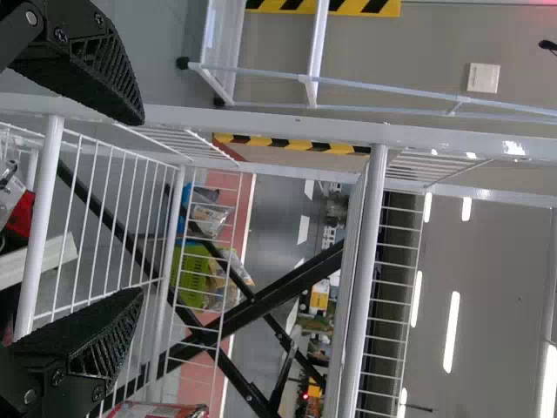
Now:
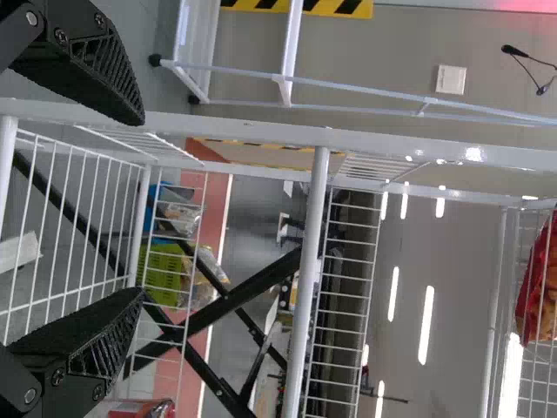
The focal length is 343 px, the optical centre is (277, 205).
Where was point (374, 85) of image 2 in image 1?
[402, 85]
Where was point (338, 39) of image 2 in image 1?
[364, 39]
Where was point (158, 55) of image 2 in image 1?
[186, 58]
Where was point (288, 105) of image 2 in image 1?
[314, 107]
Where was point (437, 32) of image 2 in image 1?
[468, 30]
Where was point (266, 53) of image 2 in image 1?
[292, 54]
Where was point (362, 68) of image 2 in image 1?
[389, 68]
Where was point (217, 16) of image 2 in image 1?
[242, 18]
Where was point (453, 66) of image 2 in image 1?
[486, 64]
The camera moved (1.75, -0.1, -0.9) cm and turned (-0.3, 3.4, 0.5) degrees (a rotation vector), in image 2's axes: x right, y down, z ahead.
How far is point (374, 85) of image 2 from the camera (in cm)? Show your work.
Match in image 1: (402, 85)
Lens distortion: small
With the camera's turn undone = (402, 85) rotated by (0.3, -3.4, -0.5) degrees = (379, 84)
Shift in x = 379 - 374 = 5 px, too small to triangulate
Depth by eye ≈ 152.3 cm
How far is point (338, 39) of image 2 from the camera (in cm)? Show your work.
Match in image 1: (364, 39)
Lens distortion: small
With the camera's turn undone = (364, 39) rotated by (0.3, -3.4, -0.5) degrees = (341, 38)
Shift in x = 341 - 338 = 3 px, too small to triangulate
Depth by eye ≈ 155.8 cm
